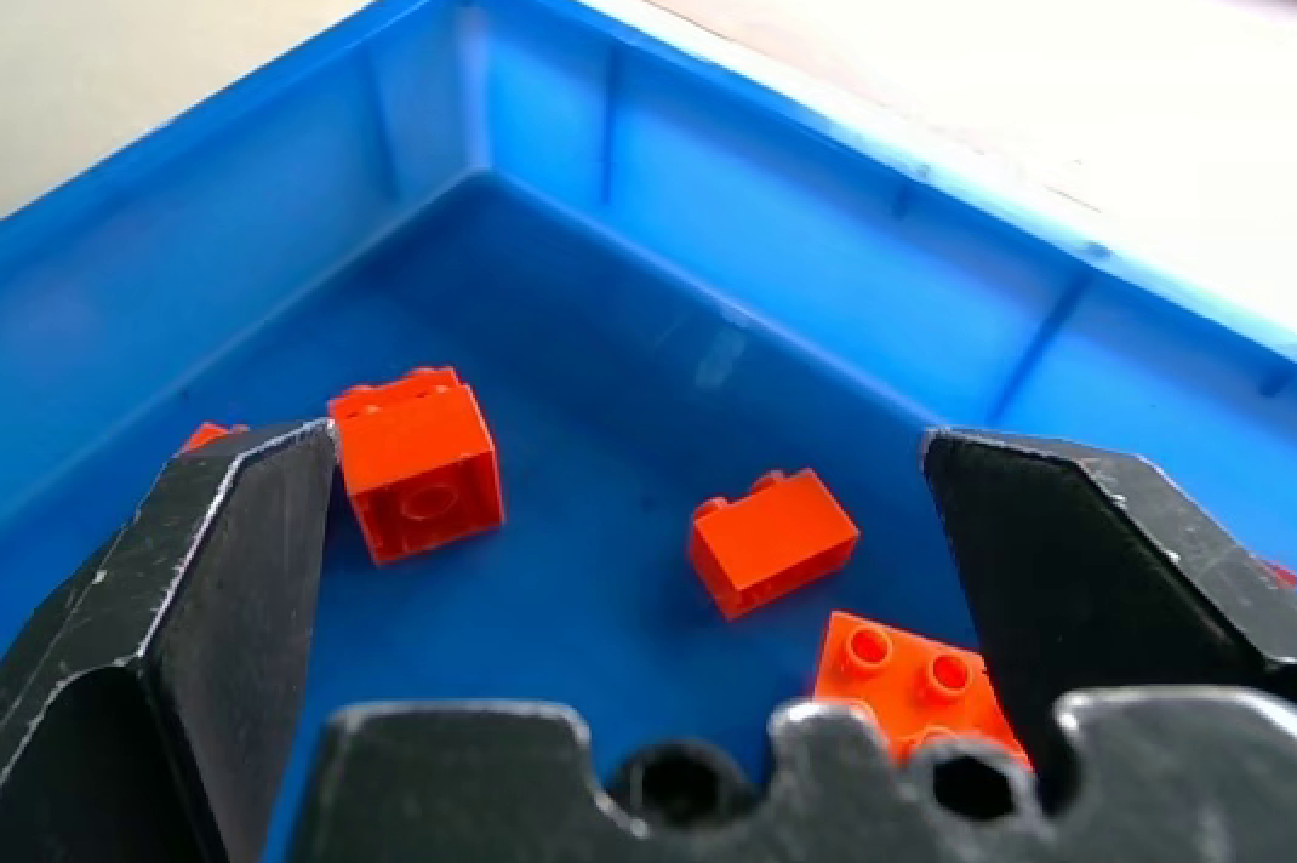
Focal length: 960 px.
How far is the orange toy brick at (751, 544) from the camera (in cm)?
20.1
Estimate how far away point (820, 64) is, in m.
0.336
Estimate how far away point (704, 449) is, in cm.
23.0
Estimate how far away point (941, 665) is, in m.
0.158
